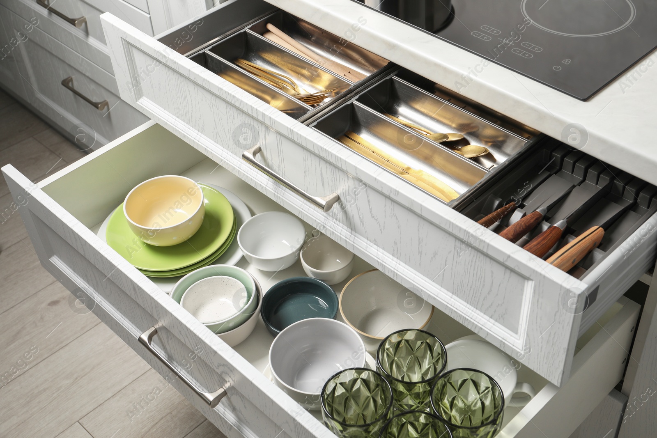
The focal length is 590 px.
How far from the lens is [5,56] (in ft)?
6.93

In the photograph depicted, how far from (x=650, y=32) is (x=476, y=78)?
297 mm

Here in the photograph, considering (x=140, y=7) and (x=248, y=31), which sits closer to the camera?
(x=248, y=31)

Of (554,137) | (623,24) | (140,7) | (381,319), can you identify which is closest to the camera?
(554,137)

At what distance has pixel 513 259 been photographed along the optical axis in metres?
0.63

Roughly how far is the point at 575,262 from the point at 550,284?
12cm

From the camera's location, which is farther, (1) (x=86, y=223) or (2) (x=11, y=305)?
(2) (x=11, y=305)

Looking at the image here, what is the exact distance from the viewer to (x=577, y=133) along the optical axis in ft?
2.31

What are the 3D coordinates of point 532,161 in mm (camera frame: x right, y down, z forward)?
(291, -81, 844)

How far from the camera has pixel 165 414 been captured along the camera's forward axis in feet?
4.73

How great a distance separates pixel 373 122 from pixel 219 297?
415 millimetres

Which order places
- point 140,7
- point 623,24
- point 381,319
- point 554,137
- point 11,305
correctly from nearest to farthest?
point 554,137 → point 623,24 → point 381,319 → point 140,7 → point 11,305

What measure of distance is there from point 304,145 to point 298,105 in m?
0.17

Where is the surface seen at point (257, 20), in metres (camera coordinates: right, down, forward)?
(-0.14, -0.38, 1.13)

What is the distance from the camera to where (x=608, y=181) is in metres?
0.82

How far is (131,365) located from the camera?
1541 millimetres

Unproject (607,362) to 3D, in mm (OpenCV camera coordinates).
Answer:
(402, 207, 853)

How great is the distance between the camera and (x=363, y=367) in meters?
0.84

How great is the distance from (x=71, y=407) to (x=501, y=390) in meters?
1.13

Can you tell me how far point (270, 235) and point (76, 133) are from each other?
1185 millimetres

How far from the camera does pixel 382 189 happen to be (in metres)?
0.73

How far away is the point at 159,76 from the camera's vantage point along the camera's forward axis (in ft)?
3.30
